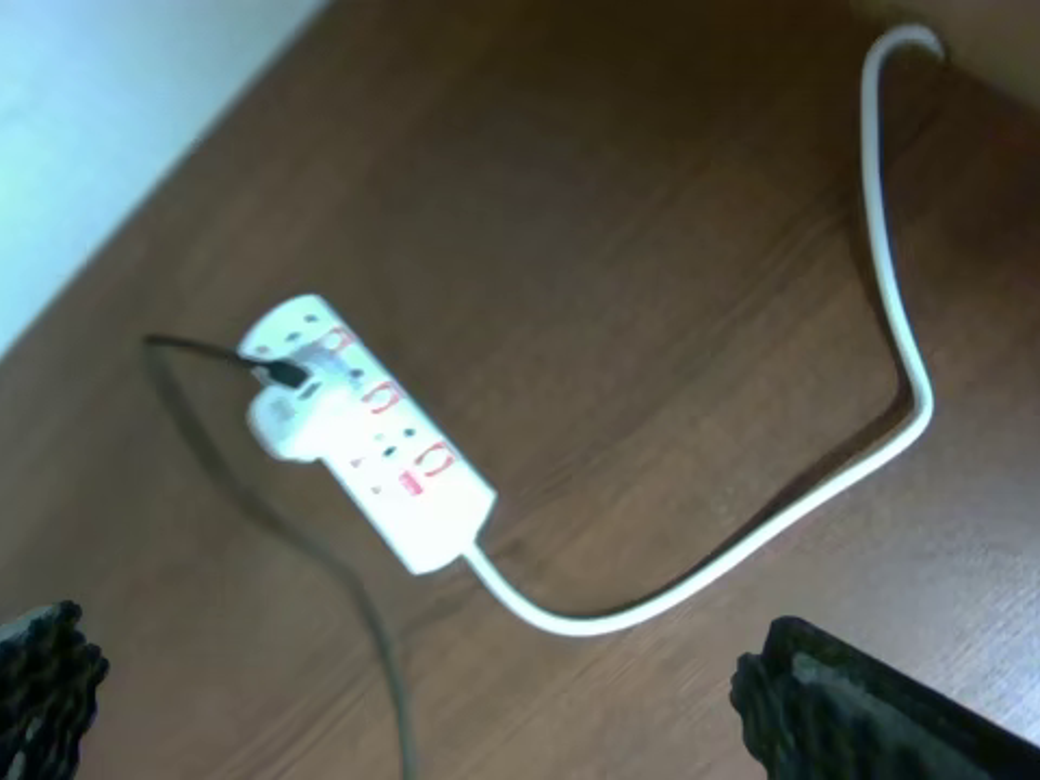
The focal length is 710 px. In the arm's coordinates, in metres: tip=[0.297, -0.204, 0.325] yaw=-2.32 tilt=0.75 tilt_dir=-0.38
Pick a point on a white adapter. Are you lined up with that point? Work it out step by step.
White adapter: at (349, 421)
Where the gripper would land if it went straight down: (614, 592)
Offset right in the image ≈ -0.153 m
Offset up in the image ≈ 0.103 m
Image right, in the arm's axes = (cos(yaw), sin(yaw)) = (cos(-2.32), sin(-2.32)) = (-0.681, -0.732)
Image up, in the arm's axes = (-sin(yaw), cos(yaw)) = (0.732, -0.681)
Move = offset right · image right + offset up · image up = -0.153 · (-0.681, -0.732) + 0.103 · (0.732, -0.681) = (0.180, 0.042) m
Target = tip + move = (0.297, -0.204) + (0.180, 0.042) = (0.477, -0.162) m
Length of the move = √(0.180² + 0.042²) = 0.185 m
Lined up (within 0.02 m)? 0.185 ≥ 0.02, so no
